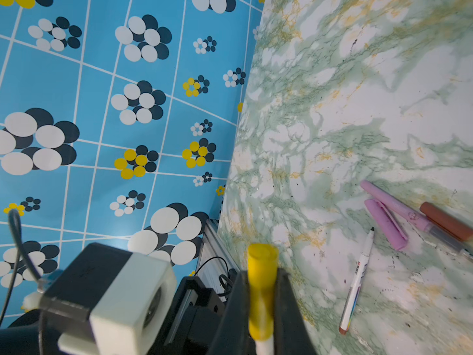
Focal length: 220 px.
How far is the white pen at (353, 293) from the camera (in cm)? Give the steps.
Actual span ≈ 13.3 cm
Endpoints: (342, 334), (372, 227)
Apparent span = sqrt((372 - 342)^2 + (334 - 227)^2) = 111 px
Depth = focal length * actual span / apparent span = 220 * 13.3 / 111 = 26.4 cm
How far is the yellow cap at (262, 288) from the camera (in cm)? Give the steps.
Actual span ≈ 4.0 cm
Endpoints: (262, 243), (262, 340)
Apparent span = 340 - 243 = 97 px
Depth = focal length * actual span / apparent span = 220 * 4.0 / 97 = 9.1 cm
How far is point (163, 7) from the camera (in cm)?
52.5
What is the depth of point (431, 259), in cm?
21.3
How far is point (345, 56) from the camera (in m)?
0.330
